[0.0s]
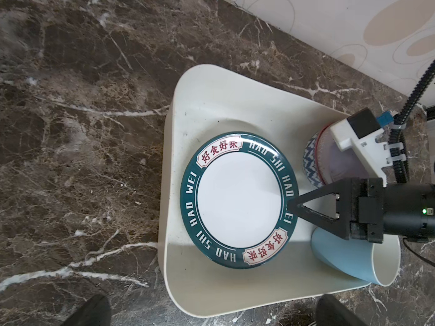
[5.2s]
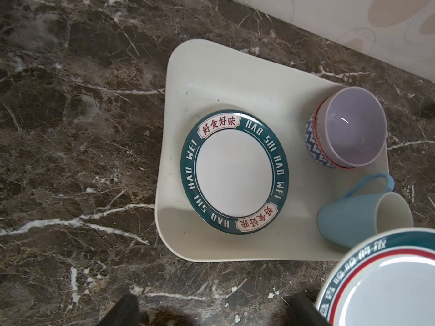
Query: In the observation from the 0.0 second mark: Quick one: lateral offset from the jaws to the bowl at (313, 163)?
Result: 16.1 cm right.
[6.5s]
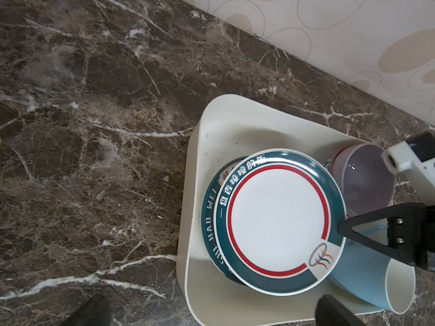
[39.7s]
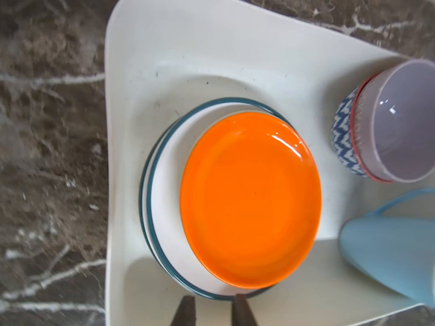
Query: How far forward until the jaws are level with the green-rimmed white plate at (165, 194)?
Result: 10.1 cm.
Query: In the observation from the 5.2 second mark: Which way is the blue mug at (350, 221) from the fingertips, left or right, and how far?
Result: 20.5 cm right.
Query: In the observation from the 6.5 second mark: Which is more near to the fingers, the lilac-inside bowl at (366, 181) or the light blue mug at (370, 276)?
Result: The light blue mug.
